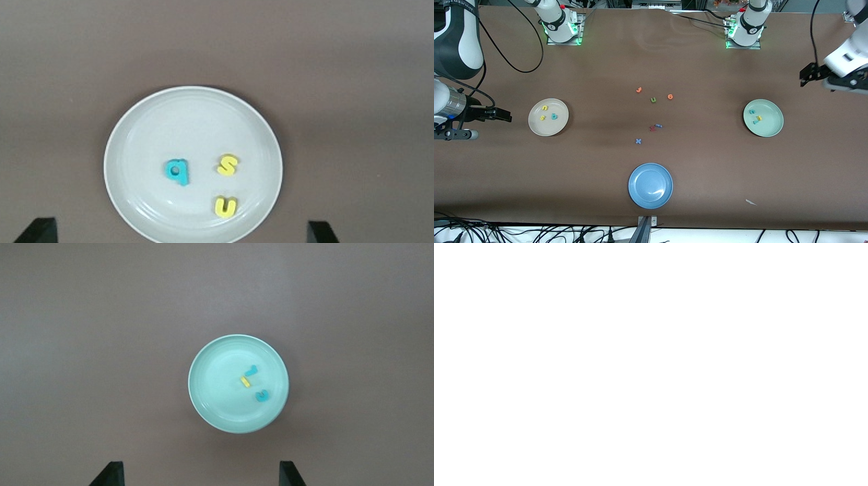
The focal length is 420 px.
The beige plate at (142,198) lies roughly 0.347 m from the fingertips.
